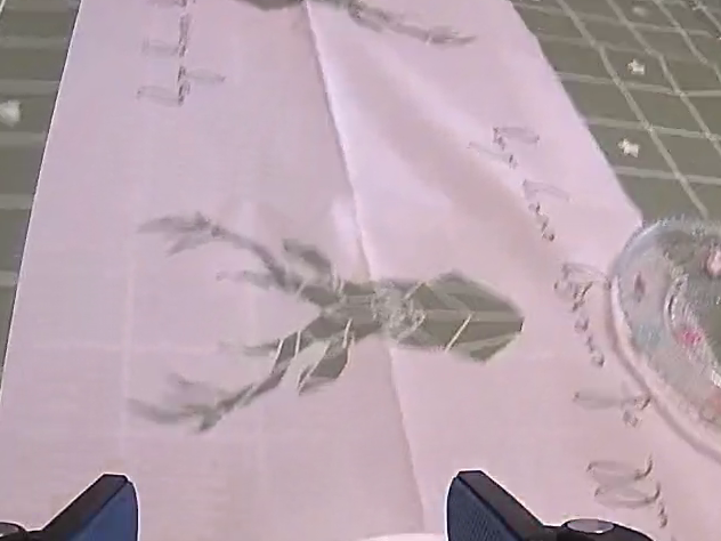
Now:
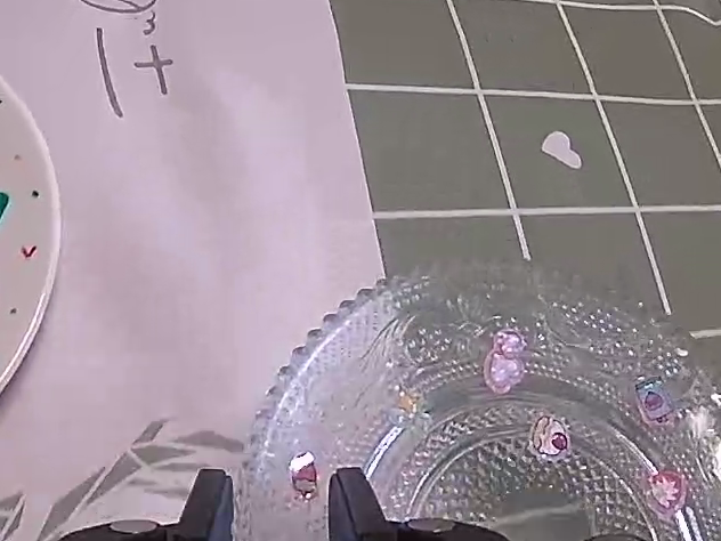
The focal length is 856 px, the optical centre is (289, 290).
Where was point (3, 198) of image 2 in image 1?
out of view
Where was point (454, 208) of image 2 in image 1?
out of view
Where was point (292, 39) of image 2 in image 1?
out of view
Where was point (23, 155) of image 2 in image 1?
out of view
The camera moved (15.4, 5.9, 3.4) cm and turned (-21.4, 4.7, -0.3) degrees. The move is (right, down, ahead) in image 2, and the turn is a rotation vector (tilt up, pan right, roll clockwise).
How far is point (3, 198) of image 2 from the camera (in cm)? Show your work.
Same point in image 1: out of view, so can't triangulate
Depth by eye ≈ 22.1 cm
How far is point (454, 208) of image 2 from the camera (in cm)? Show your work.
Same point in image 1: out of view, so can't triangulate
Depth by eye ≈ 26.0 cm
